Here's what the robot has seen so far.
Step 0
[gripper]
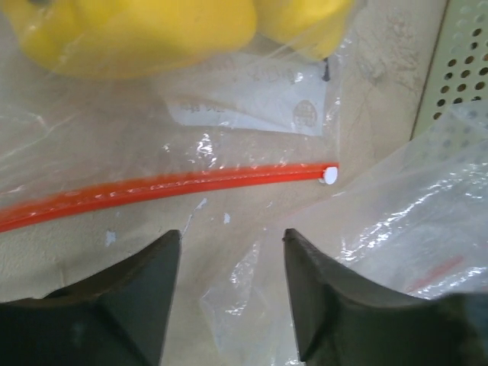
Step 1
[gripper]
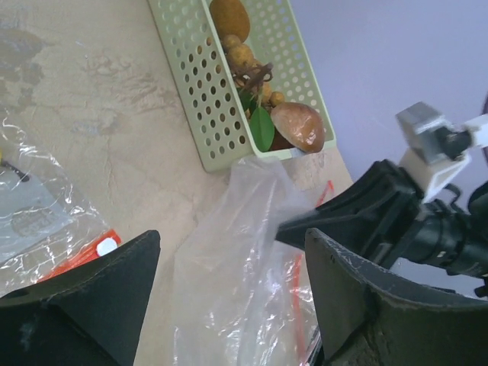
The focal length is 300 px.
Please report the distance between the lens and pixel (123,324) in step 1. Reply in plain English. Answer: Somewhere near 0.104 m.
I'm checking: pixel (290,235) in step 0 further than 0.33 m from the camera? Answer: no
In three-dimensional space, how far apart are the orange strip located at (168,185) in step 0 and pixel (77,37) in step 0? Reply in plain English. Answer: About 0.087 m.
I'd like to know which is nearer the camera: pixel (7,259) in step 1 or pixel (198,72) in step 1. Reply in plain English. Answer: pixel (7,259) in step 1
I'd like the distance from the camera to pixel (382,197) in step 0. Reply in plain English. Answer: Roughly 0.305 m.
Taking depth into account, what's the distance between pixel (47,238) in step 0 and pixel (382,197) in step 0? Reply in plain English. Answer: It comes to 0.287 m.
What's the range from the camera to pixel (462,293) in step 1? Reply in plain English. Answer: The camera is 0.684 m from pixel (462,293) in step 1.
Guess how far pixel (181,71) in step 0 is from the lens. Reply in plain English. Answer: Maybe 0.158 m.
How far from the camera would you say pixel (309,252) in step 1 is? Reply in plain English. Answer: Somewhere near 0.142 m.
